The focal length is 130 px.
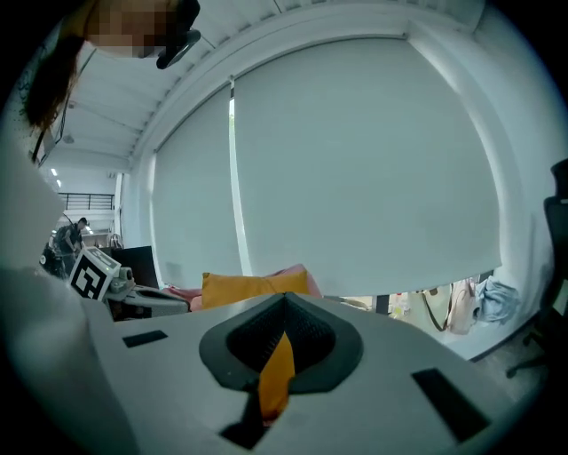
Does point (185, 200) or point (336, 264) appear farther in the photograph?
point (185, 200)

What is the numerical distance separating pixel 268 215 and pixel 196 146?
3.235ft

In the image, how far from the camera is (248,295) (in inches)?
14.87

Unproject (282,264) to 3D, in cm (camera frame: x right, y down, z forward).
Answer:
(-1.2, 22.2, 75.8)

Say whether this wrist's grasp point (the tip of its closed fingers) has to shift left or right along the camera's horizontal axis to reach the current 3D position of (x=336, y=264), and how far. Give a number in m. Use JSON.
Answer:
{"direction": "right", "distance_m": 0.273}

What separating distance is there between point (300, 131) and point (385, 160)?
48.6 cm

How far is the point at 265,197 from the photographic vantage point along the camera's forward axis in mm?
775

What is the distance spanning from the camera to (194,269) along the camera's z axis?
1.033m

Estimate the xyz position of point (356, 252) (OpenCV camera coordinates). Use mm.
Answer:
(354, 133, 612)

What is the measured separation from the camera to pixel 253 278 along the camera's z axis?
1.391 feet

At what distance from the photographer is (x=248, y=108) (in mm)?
796

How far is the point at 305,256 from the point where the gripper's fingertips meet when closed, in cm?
62.2

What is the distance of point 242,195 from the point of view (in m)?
0.829

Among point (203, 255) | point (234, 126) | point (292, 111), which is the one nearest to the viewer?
point (292, 111)

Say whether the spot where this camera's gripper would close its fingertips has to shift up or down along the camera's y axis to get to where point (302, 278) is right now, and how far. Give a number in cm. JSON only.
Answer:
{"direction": "down", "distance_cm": 13.3}

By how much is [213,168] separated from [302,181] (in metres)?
0.699

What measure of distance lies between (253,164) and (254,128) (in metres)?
0.276

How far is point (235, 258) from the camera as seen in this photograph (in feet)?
2.834

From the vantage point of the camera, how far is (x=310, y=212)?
2.261 feet

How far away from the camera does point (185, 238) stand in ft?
3.453

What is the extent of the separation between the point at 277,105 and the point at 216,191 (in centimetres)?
73.2

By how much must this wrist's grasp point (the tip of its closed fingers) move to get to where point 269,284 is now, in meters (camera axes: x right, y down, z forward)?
(-0.043, 0.139, 0.309)

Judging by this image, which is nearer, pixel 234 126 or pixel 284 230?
pixel 284 230

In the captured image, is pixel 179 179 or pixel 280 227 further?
pixel 179 179

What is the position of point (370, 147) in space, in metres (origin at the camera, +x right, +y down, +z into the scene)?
(0.436, -0.396, 0.559)

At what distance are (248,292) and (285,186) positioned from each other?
0.563 m

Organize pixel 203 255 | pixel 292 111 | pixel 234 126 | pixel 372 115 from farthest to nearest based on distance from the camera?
pixel 203 255
pixel 234 126
pixel 292 111
pixel 372 115
